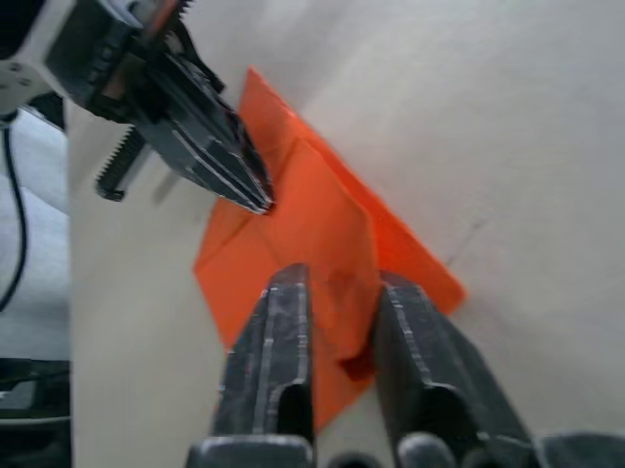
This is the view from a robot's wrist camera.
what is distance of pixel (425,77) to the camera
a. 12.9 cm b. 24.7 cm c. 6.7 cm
a.
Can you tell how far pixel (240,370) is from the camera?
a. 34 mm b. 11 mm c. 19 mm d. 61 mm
d.
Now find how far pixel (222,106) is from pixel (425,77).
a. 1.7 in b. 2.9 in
b.
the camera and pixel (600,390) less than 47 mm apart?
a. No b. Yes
a.
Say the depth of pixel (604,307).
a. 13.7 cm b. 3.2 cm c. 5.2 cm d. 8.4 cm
d.
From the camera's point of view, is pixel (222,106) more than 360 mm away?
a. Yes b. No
b.
